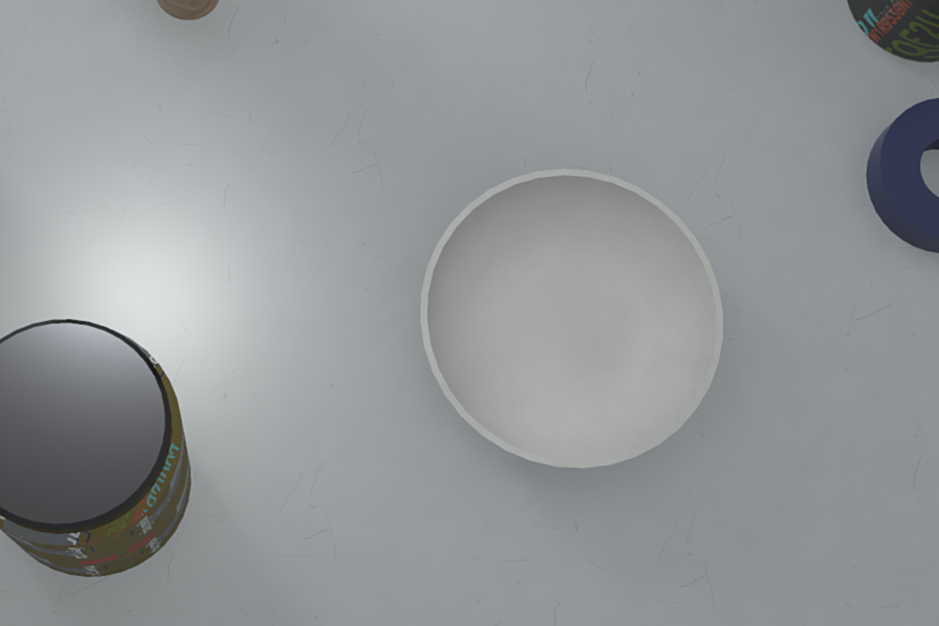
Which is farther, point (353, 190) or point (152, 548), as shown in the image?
point (353, 190)

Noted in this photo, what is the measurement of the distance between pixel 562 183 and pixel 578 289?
0.049 metres

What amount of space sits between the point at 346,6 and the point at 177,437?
0.269m

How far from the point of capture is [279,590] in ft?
2.513

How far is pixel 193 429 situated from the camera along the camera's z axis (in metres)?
0.777

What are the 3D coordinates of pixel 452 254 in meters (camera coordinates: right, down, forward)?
(-0.008, -0.026, 0.789)

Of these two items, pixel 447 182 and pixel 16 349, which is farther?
pixel 447 182

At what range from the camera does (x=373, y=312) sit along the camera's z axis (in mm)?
800

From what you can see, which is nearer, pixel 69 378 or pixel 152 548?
pixel 69 378

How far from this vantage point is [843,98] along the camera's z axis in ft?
2.798

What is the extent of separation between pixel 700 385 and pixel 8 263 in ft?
1.011

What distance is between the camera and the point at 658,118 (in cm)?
83.9

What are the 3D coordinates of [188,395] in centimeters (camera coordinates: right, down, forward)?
(-12.3, 3.6, 78.1)

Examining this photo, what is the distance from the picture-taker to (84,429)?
62.4 centimetres

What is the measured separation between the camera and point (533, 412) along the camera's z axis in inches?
31.16

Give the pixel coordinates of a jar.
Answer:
(88,448)

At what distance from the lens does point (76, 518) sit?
0.616 meters

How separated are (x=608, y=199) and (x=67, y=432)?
0.942 feet
